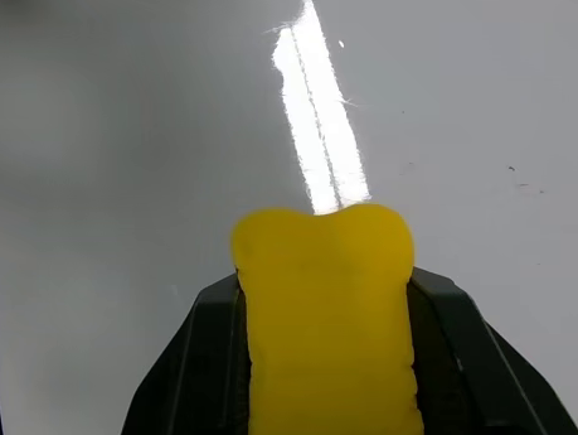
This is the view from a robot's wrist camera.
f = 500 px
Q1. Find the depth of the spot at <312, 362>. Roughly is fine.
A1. 75 mm

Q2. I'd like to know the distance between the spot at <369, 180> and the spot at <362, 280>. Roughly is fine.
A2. 51 mm

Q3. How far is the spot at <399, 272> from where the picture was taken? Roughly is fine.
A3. 83 mm

